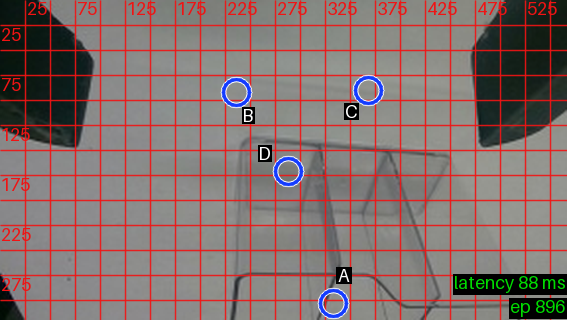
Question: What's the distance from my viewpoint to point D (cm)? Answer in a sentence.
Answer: Its depth is about 22.3 centimetres.

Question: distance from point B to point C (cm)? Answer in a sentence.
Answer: It comes to 6.7 centimetres.

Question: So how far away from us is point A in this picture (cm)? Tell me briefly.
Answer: 23.4 centimetres, roughly.

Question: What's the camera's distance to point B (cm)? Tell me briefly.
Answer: Roughly 21.7 centimetres.

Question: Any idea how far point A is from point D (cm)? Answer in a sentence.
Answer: The distance is about 7.8 centimetres.

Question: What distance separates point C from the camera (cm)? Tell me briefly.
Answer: Estimated at 21.8 centimetres.

